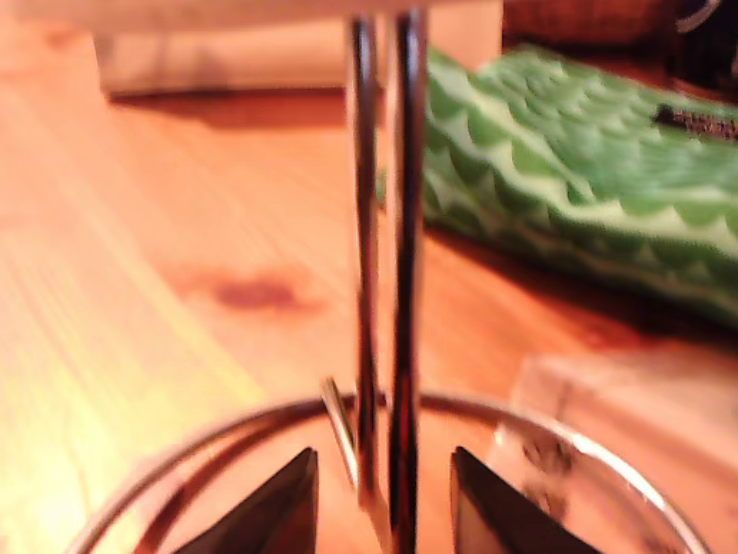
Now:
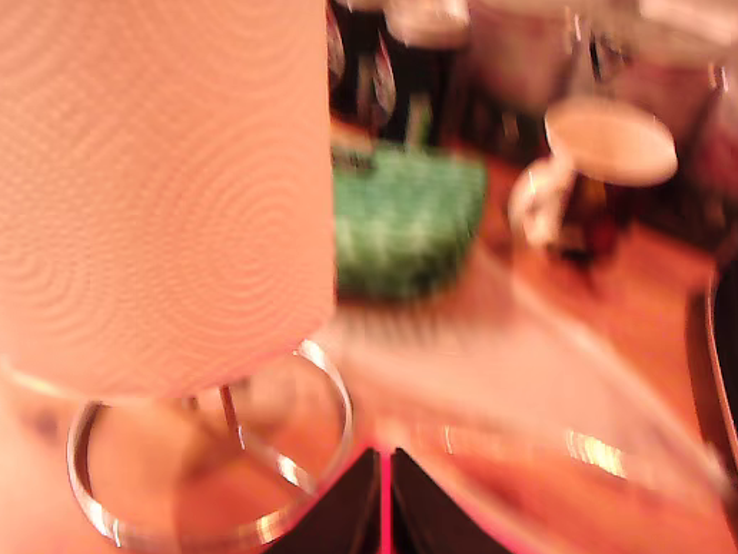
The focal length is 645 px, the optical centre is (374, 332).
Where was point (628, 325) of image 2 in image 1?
out of view
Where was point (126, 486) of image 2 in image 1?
out of view
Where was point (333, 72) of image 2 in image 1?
[700, 13]
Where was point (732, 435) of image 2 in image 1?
out of view
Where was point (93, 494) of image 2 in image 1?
out of view
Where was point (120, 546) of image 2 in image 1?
out of view
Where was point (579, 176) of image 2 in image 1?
out of view
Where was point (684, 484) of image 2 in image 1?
out of view
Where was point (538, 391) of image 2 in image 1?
out of view
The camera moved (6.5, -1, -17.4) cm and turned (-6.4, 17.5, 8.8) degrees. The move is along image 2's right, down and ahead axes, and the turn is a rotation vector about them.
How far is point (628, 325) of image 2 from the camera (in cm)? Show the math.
Same point in image 1: out of view, so can't triangulate
Depth by eye ≈ 40.9 cm
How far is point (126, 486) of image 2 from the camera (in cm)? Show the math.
Same point in image 1: out of view, so can't triangulate
Depth by eye ≈ 30.2 cm
